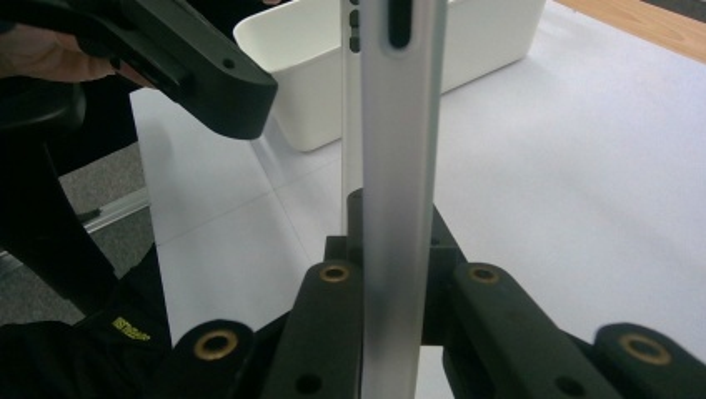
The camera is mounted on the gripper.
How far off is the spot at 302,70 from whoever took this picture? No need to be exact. 10 inches.
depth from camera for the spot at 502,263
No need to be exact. 10 inches.
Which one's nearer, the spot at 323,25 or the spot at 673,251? The spot at 673,251.
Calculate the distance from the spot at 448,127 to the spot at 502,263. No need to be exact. 5 inches.
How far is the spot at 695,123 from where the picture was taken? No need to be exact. 11 inches.
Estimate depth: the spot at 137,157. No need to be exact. 58 inches.
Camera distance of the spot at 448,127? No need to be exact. 13 inches.
